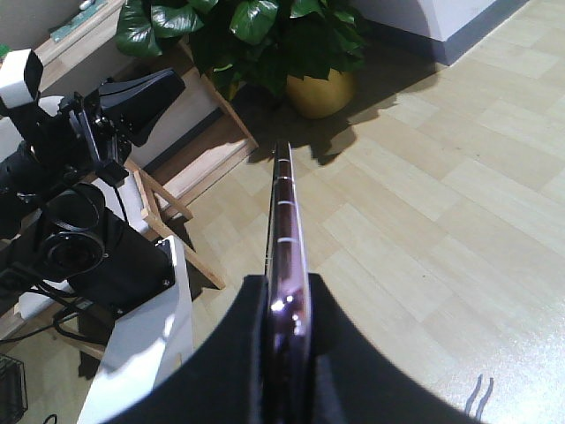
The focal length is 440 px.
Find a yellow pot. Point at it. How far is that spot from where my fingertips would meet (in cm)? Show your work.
Where the fingertips would meet: at (284, 307), depth ≈ 12.0 cm
Yellow pot: at (320, 93), depth ≈ 175.7 cm
Ahead = object depth − fingertip depth = 175.7 − 12.0 = 163.7 cm
Right of the fingertips ≈ 14.6 cm
Down from the fingertips ≈ -45.6 cm
Distance = √(ahead² + right² + down²) = √(163.7² + 14.6² + (-45.6)²) = 170.6 cm
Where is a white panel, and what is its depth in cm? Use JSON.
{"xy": [142, 345], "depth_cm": 54.1}
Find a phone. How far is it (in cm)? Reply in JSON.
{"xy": [284, 222], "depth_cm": 12.7}
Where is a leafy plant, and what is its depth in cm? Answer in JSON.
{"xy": [257, 26], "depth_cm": 120.1}
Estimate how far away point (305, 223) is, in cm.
153.7
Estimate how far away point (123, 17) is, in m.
1.466
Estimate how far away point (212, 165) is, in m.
1.930
